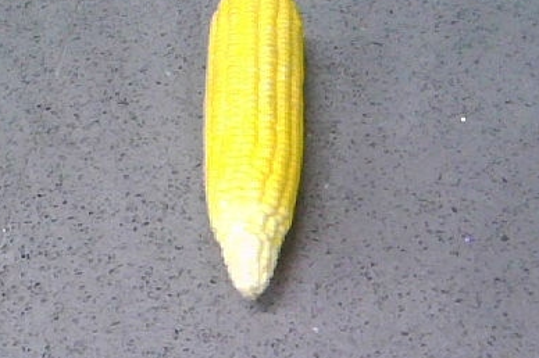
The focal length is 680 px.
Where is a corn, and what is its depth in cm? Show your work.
Location: (254, 60)
Edge pixels: (204, 139), (301, 140)
Apparent span = √((301 − 204)² + (140 − 139)²) = 97 px
Actual span ≈ 4.5 cm
Depth = focal length × actual span / apparent span = 680 × 4.5 / 97 = 31.5 cm
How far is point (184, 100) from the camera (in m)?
0.38
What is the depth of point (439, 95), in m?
0.38
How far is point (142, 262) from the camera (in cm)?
31.6
